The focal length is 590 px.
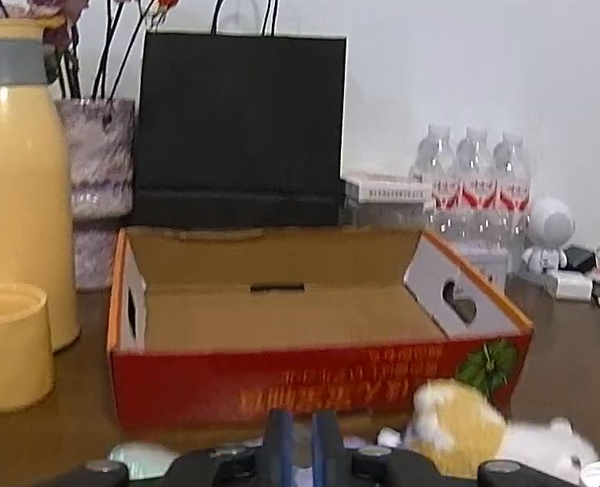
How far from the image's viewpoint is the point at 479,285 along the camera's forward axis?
530 mm

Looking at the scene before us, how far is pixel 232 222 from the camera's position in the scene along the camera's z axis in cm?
72.7

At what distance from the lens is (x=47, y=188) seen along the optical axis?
1.639ft

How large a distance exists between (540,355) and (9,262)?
20.78 inches

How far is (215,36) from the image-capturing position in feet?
2.260

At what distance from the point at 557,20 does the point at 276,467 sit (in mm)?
941

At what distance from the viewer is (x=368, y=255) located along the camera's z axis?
0.642 m

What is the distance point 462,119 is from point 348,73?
18.9cm

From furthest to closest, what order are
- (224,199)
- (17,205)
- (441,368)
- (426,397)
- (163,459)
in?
(224,199)
(17,205)
(441,368)
(426,397)
(163,459)

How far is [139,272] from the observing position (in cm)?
58.6

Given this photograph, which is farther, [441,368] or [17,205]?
[17,205]

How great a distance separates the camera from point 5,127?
464mm

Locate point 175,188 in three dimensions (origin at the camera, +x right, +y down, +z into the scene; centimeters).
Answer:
(-15.2, -6.8, 71.1)

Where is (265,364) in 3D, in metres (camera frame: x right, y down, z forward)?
(-0.023, 0.083, 0.396)

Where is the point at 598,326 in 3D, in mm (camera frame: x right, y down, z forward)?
(375, 100, 669)

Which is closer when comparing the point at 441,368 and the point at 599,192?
the point at 441,368

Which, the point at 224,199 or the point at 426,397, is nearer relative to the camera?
the point at 426,397

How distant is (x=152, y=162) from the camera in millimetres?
701

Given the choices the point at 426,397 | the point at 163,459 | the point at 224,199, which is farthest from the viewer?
the point at 224,199

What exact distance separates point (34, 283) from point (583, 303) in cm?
69.5

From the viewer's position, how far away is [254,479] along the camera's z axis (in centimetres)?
9.9

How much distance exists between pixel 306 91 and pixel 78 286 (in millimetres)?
373

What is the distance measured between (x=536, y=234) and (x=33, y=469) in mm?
770
